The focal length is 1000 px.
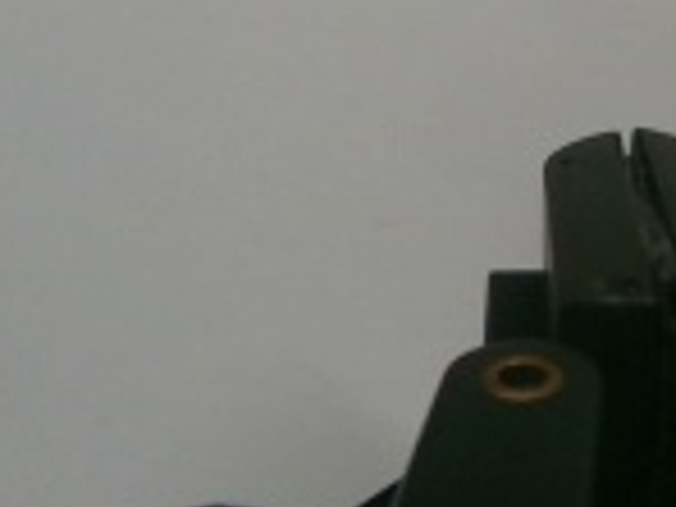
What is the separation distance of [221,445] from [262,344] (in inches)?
0.77

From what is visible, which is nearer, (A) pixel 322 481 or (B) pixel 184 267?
(A) pixel 322 481

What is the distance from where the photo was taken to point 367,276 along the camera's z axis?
198 millimetres

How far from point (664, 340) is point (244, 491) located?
0.12 m

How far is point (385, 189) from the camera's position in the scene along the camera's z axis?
0.21 metres

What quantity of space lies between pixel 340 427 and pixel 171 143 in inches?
3.02

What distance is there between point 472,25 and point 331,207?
55mm

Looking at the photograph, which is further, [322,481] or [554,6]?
[554,6]

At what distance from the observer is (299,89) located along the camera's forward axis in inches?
8.83

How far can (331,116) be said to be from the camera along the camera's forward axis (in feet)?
0.72

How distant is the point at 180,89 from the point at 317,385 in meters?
0.08

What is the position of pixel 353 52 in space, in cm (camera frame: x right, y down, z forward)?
(0.4, -4.6, 22.6)

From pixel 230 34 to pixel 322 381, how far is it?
90 mm

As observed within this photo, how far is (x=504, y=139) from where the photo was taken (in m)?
0.20

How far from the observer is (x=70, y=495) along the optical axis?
19.2 centimetres

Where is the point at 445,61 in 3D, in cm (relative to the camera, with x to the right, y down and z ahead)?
(2.4, -4.3, 21.8)

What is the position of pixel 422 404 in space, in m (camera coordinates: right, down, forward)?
(0.016, 0.027, 0.183)

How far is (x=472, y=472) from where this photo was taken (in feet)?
0.21

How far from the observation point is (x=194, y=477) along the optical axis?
18.8 centimetres

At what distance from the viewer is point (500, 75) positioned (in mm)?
213
